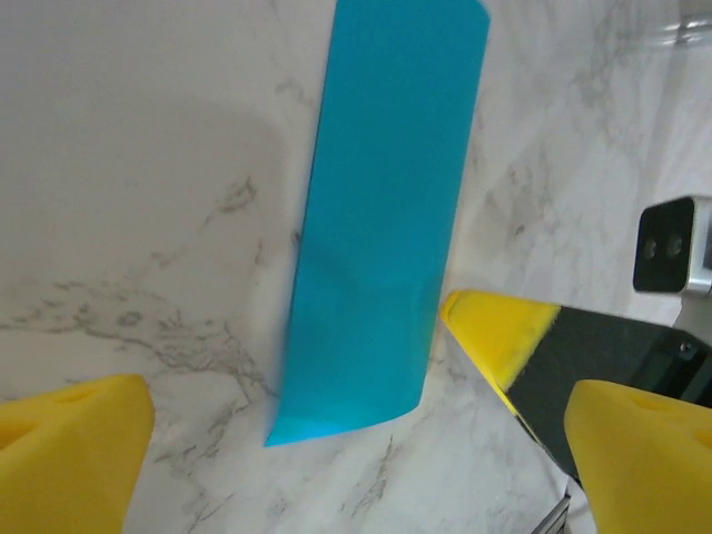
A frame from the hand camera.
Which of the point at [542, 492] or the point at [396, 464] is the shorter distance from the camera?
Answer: point at [396, 464]
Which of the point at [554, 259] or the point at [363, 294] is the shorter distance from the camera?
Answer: point at [363, 294]
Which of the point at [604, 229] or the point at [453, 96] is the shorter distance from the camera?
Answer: point at [453, 96]
